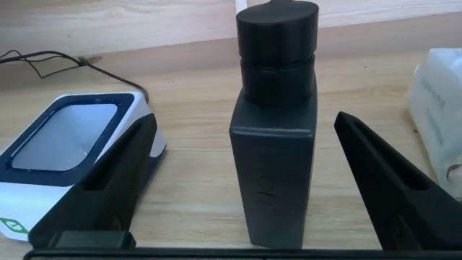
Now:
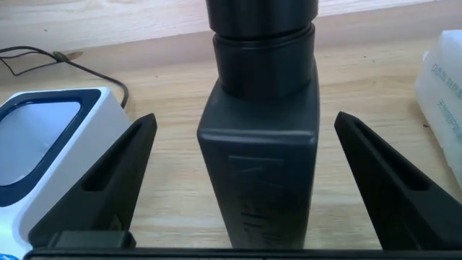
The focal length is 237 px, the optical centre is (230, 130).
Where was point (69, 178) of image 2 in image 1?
hidden
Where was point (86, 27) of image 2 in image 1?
[106, 33]
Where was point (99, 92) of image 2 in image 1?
[132, 96]
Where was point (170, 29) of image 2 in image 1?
[184, 37]
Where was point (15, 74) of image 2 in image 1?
[41, 76]
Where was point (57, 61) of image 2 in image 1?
[79, 65]
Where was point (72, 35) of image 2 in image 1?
[93, 41]
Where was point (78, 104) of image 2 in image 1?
[115, 106]
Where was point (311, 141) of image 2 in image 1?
[309, 136]
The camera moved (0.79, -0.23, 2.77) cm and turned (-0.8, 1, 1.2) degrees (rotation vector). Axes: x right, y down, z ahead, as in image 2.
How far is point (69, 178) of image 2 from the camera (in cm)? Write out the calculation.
In image 1: hidden, so can't triangulate
Estimated depth ≈ 13.5 cm
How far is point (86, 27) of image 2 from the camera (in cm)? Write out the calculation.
In image 1: (106, 33)
Lens distortion: small
Corrected for the turn = (106, 33) rotated by (0.8, -1, -1.2) degrees = (98, 31)
Parallax in x = 98 - 86 = 12 px
Pixels from centre = 98 - 230 = -132 px
Depth = (focal length · move right - pixels from centre · move ahead) / parallax = (237 · 0.79 - (-132) · 2.77) / 12 = (187.23 - (-365.64)) / 12 = 552.87 / 12 = 46.1 cm
